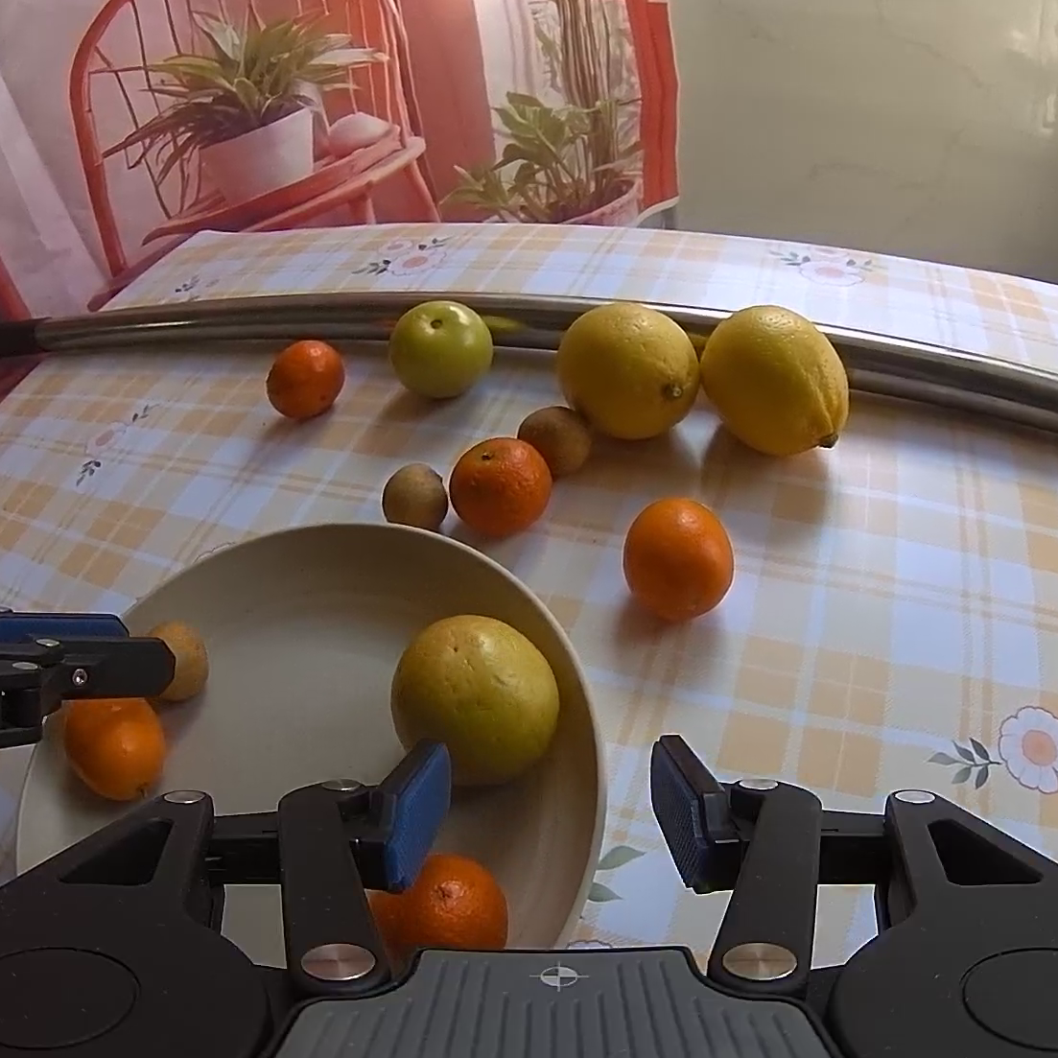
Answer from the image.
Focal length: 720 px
Prompt: How do the small brown fruit near (564, 439) and the small orange near (676, 556) compare, which is closer to the camera? Reply in plain English.
Response: The small orange is closer to the camera.

Prompt: What width must the gripper clear to close on the green apple? Reply in plain English.
Response: The green apple: about 4.7 cm.

Prompt: Determine the physical width of the small orange near (676, 556). Reply in plain English.
Response: My estimate is 3.8 cm.

Prompt: What depth does the camera see the bowl at? Reply in plain English.
Response: 25.1 cm or so.

Prompt: Estimate how far from the lens the green apple is. Reply in plain English.
Response: About 30.6 cm from the camera.

